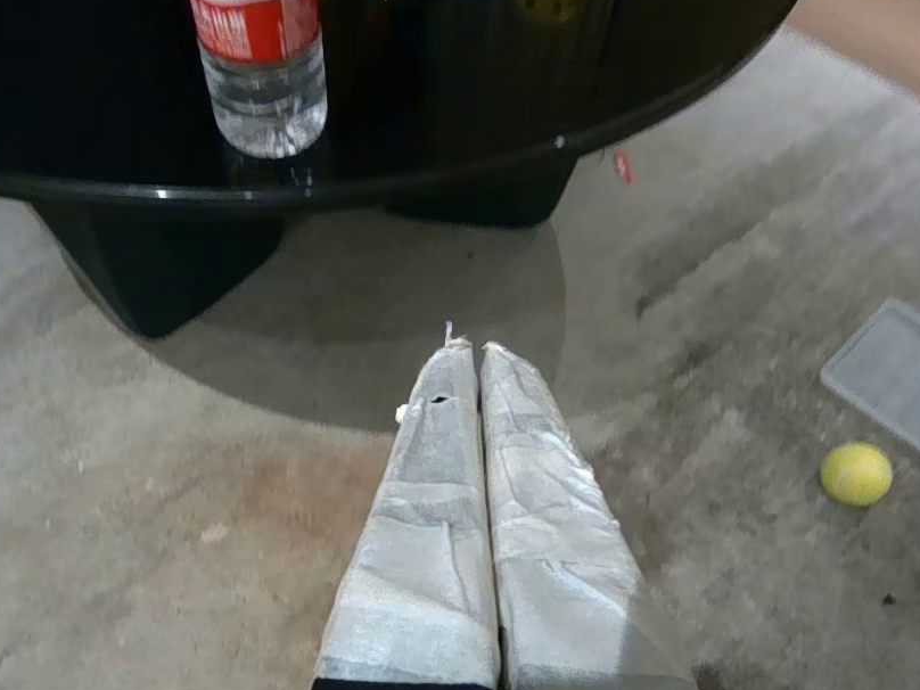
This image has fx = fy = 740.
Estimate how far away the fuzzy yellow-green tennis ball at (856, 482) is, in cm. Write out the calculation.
Real size ≈ 6.4 cm
Edge pixels: (856, 443), (856, 506)
Apparent size = 506 − 443 = 63 px
Depth = focal length × real size ÷ apparent size = 740 × 6.4 ÷ 63 = 75.2 cm
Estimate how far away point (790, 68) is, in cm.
121.0
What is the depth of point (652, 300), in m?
0.929
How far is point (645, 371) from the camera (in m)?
0.869
